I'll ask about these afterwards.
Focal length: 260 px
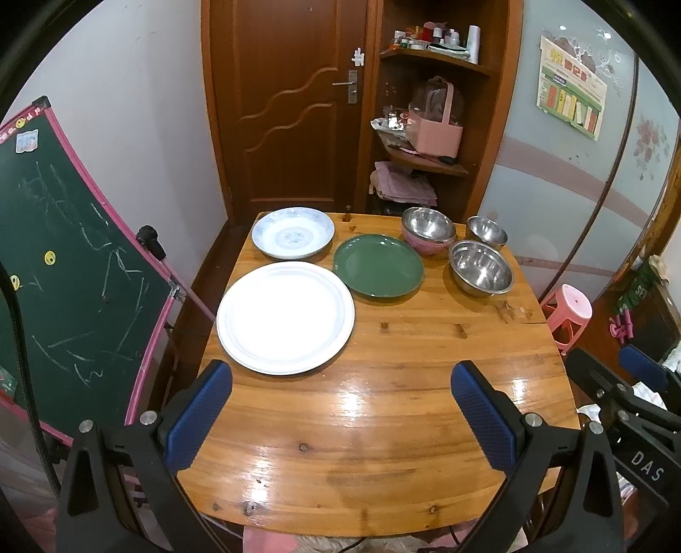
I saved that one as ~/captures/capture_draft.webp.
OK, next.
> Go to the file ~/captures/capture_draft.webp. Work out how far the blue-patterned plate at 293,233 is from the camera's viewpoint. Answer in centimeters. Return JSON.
{"value_cm": 57.6}
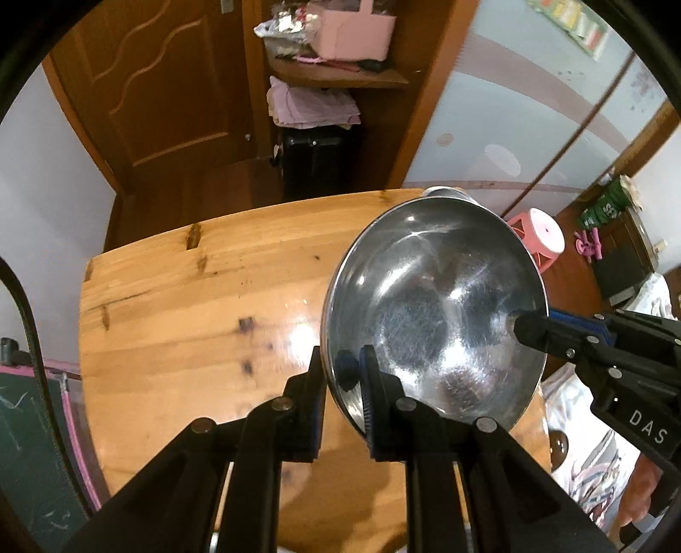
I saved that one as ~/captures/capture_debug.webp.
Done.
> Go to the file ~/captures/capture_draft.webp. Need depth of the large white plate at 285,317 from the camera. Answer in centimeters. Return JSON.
{"value_cm": 43.2}
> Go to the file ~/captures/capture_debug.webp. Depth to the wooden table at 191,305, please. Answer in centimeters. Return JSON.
{"value_cm": 28.5}
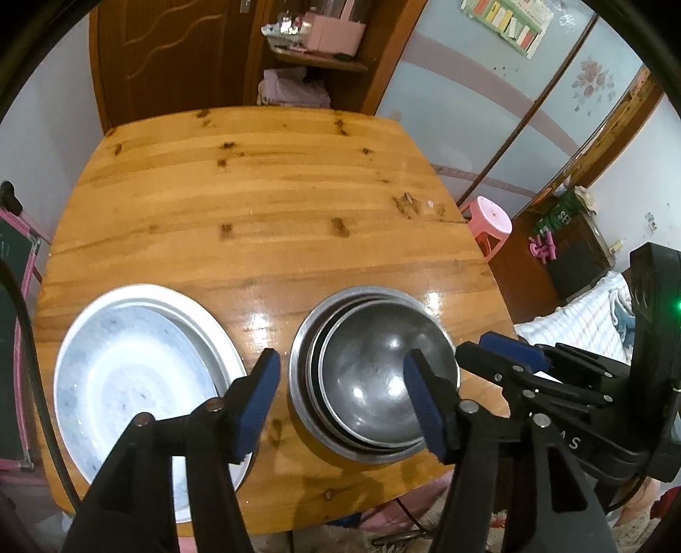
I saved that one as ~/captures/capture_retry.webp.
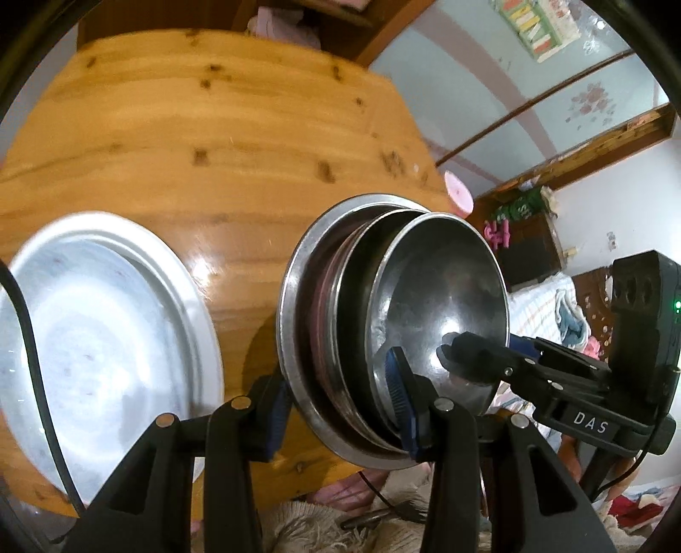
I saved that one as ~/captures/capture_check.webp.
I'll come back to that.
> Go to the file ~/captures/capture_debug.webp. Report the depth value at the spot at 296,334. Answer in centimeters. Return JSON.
{"value_cm": 28.8}
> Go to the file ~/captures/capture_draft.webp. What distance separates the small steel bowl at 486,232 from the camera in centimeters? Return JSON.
{"value_cm": 56.6}
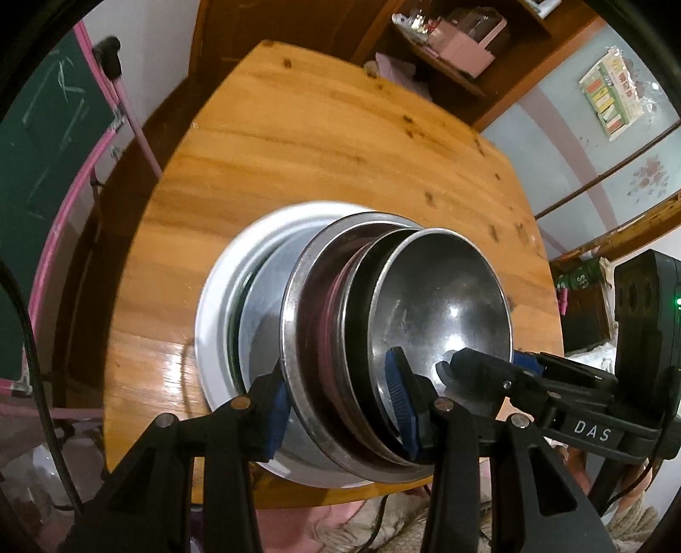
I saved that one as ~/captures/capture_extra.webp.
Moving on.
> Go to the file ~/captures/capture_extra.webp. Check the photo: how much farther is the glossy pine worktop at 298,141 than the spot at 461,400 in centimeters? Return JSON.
{"value_cm": 11.9}
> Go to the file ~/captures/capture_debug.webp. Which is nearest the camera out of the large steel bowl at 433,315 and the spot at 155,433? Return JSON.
{"value": "large steel bowl at 433,315"}
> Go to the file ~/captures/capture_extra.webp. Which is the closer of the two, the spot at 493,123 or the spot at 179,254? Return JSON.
{"value": "spot at 179,254"}
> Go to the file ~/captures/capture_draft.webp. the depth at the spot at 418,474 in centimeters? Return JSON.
{"value_cm": 26.8}
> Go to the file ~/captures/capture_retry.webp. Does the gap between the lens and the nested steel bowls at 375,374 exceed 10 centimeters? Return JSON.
{"value": true}
